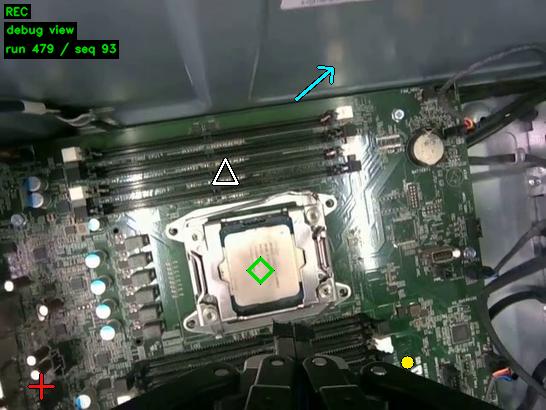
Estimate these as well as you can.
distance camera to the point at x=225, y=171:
7.9 inches
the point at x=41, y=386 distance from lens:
7.7 inches
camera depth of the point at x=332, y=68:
6.4 inches
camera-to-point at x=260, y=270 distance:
7.8 inches
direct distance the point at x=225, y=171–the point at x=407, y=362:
6.7 inches
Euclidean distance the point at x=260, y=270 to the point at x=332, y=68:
4.5 inches
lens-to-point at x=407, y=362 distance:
8.7 inches
